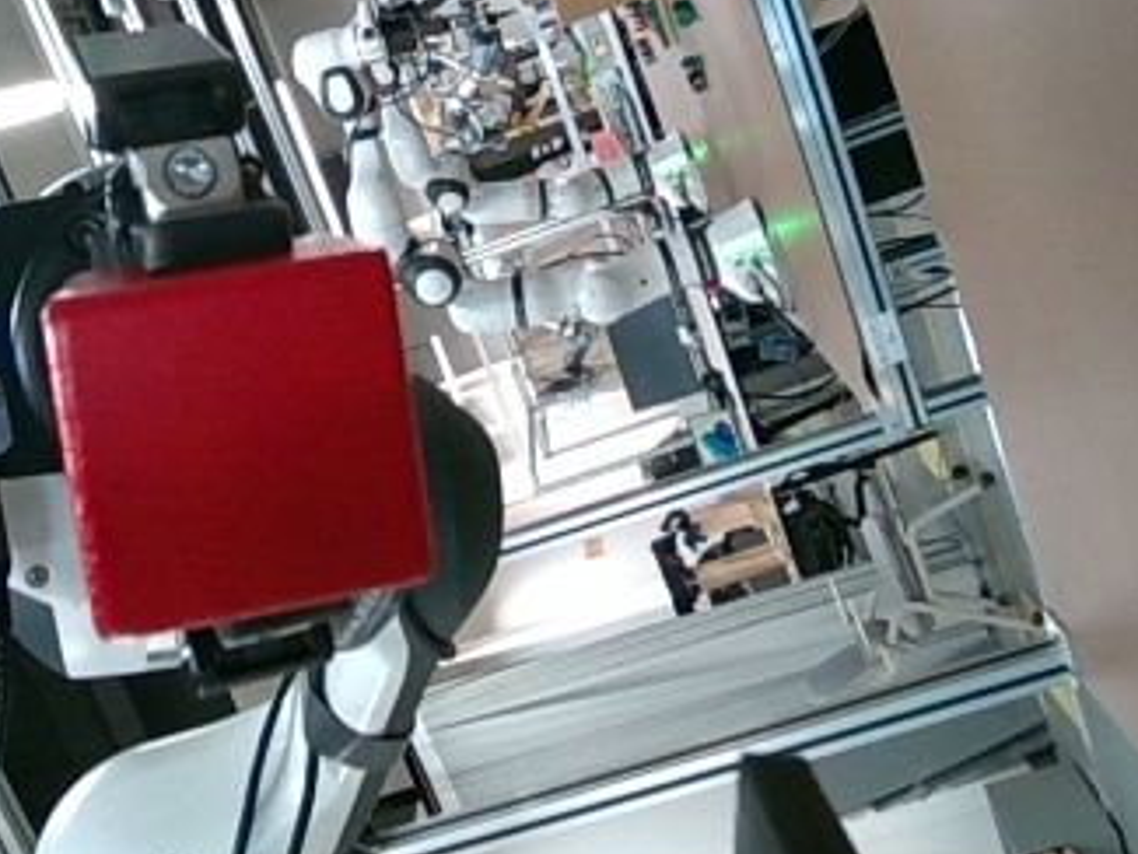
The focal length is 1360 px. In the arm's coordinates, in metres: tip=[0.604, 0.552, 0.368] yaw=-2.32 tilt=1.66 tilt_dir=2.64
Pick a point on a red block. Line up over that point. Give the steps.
Red block: at (229, 400)
Spot straight below the gripper: right of the picture
Error right in the picture ~ -0.026 m
Error up in the picture ~ -0.064 m
Picture right, in the arm's axes = (cos(yaw), sin(yaw)) = (cos(-2.32), sin(-2.32)) = (-0.681, -0.732)
Picture up, in the arm's axes = (-sin(yaw), cos(yaw)) = (0.732, -0.681)
Move = error right * picture right + error up * picture up = -0.026 * (-0.681, -0.732) + (-0.064) * (0.732, -0.681) = (-0.029, 0.063) m
Goal = tip + move = (0.604, 0.552) + (-0.029, 0.063) = (0.575, 0.615) m
Length of the move = sqrt((-0.029)**2 + 0.063**2) = 0.069 m
Already lined up (within 0.02 m)? 0.069 >= 0.02, so no
